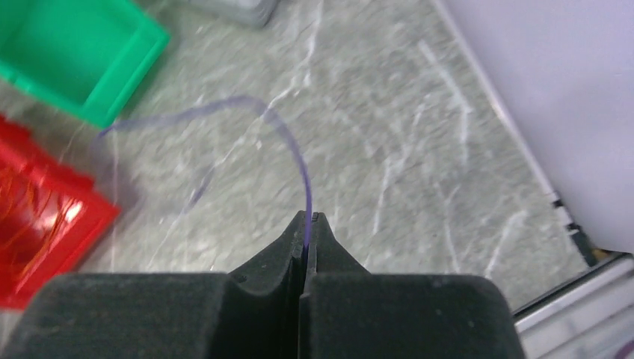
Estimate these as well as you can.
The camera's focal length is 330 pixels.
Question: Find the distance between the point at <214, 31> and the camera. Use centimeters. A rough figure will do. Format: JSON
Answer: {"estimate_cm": 37}

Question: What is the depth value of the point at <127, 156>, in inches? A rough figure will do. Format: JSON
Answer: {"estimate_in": 14}

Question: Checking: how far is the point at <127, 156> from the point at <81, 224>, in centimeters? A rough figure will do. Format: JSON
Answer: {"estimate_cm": 8}

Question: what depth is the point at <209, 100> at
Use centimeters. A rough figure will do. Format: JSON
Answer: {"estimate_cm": 36}

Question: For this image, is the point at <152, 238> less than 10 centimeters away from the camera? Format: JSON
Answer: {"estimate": false}

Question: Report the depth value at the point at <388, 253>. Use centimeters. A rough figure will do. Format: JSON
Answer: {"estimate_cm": 34}

